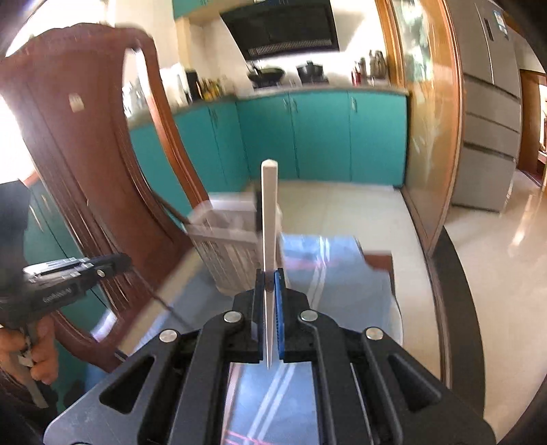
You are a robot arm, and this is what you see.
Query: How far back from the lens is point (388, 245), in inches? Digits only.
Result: 38.8
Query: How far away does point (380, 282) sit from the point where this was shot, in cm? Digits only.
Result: 29.6
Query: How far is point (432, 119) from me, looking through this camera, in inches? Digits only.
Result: 28.9
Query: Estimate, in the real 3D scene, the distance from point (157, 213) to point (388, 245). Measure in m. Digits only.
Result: 1.058
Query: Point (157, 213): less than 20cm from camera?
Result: no
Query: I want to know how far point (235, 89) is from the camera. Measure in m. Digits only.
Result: 1.776
